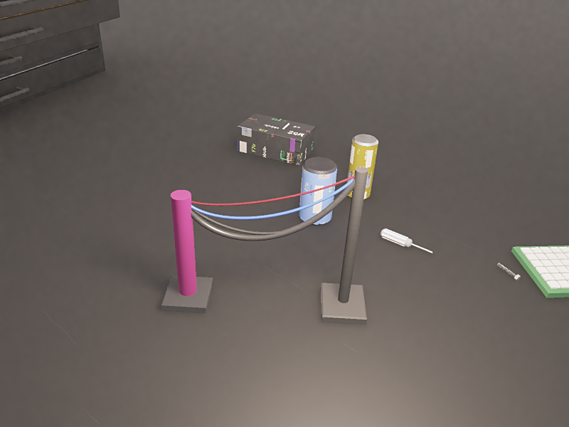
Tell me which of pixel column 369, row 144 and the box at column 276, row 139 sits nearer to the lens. pixel column 369, row 144
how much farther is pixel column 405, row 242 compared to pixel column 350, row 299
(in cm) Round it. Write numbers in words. fourteen centimetres
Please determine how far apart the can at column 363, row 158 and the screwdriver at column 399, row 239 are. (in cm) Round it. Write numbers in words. nineteen centimetres
